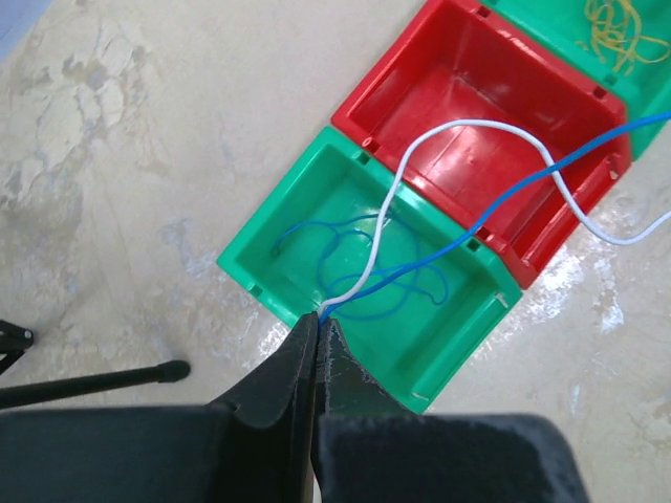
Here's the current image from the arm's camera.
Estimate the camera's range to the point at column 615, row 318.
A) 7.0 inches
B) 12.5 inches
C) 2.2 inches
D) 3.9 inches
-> B)
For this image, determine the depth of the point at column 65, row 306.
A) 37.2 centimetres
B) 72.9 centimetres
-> A)
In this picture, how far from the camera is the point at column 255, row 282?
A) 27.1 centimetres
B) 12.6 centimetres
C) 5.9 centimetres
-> A)
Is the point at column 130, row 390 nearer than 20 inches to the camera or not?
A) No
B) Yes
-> B)
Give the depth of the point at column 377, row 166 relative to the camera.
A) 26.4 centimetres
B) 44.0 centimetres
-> A)
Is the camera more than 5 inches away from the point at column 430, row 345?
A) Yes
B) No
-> A)
